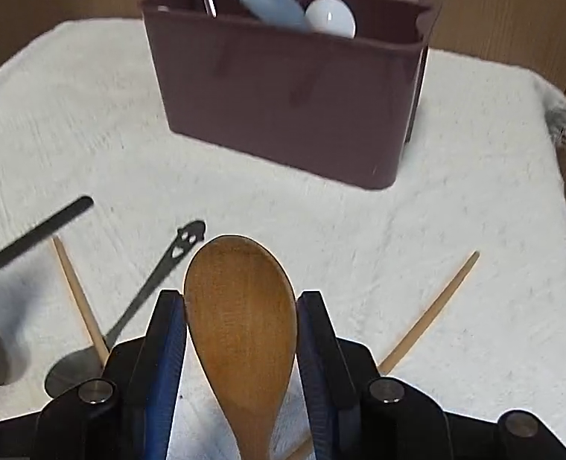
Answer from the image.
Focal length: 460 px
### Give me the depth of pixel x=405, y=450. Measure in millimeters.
Roughly 66 mm.

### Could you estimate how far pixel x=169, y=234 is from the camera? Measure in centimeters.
27.1 cm or so.

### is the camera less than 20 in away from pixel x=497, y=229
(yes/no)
yes

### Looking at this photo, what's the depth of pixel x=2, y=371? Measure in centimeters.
19.9 cm.

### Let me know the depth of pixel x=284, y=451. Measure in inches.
I'd estimate 7.3 in.

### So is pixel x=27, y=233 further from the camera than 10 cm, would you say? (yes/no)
yes

